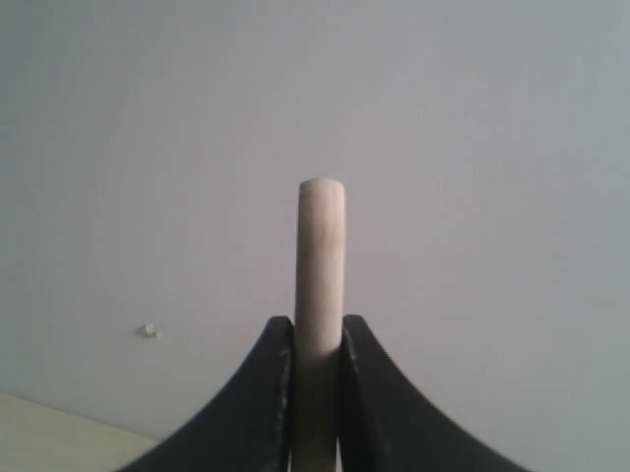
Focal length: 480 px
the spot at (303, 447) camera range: 9.7cm.
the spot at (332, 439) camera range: 9.7cm.
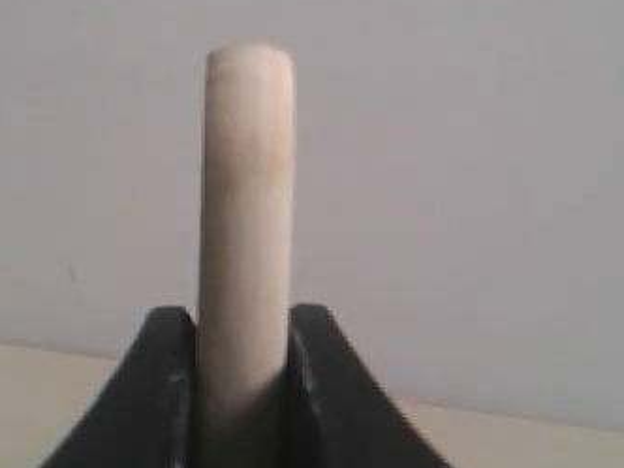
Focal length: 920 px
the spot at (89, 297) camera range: 47.0cm.
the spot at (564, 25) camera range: 38.2cm.
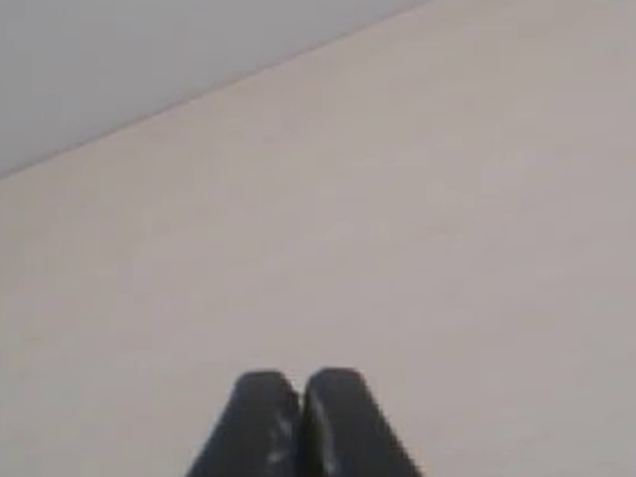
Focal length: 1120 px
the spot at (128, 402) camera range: 49.2cm.
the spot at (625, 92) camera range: 51.4cm.
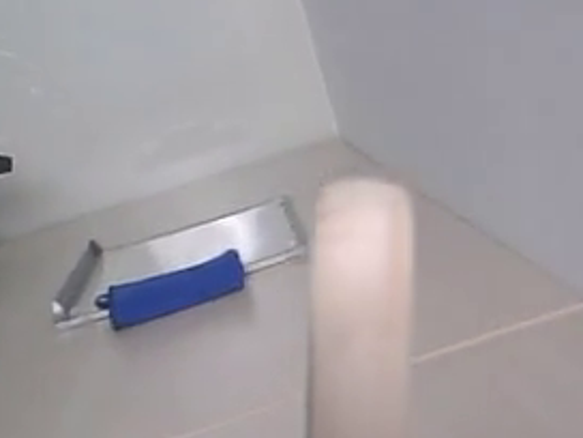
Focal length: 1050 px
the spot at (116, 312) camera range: 114.5cm.
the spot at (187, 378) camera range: 90.3cm.
